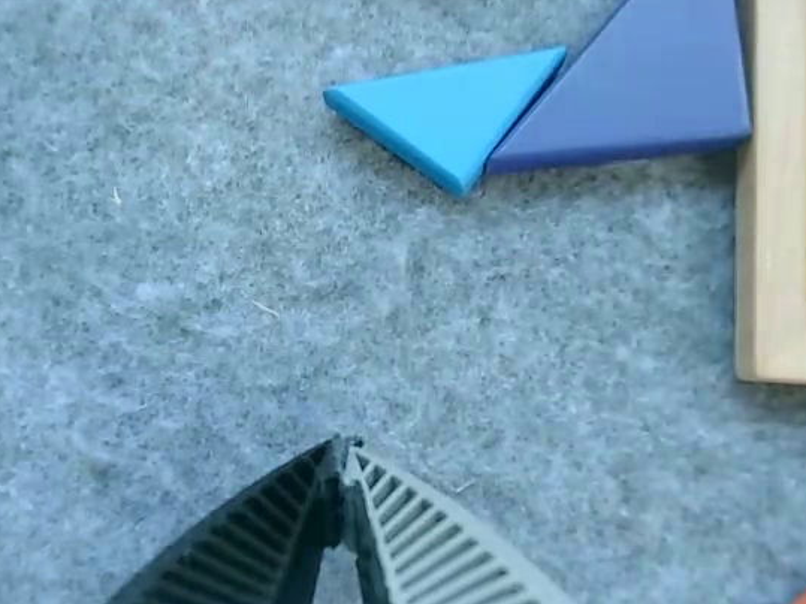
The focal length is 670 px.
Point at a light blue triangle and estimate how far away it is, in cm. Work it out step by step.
Pixel: (456, 108)
Edges: (443, 67), (465, 192)
Apparent span = sqrt((465 - 443)^2 + (192 - 67)^2) = 127 px
Physical span: about 2.4 cm
Depth = focal length * physical span / apparent span = 670 * 2.4 / 127 = 12.7 cm
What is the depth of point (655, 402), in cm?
12.6
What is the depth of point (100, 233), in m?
0.142
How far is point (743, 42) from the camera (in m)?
0.121
